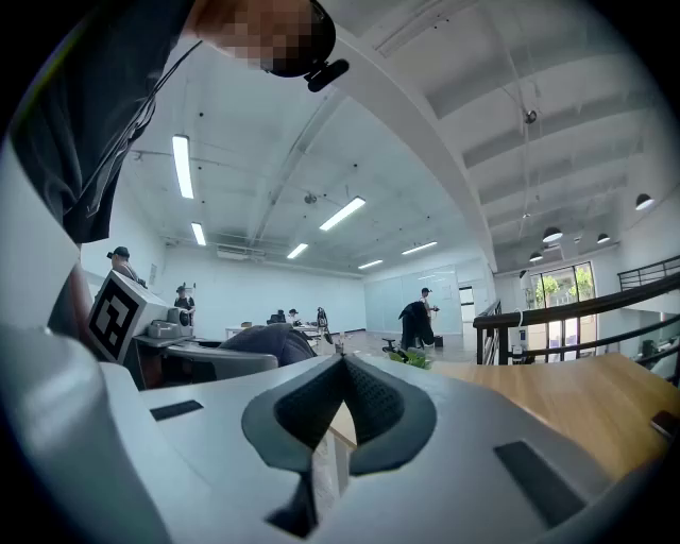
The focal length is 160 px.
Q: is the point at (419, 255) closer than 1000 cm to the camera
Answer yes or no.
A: Yes
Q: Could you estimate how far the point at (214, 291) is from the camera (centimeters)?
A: 392.7 cm
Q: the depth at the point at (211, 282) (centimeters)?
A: 394.0 cm
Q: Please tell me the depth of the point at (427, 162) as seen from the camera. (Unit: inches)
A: 39.7 in
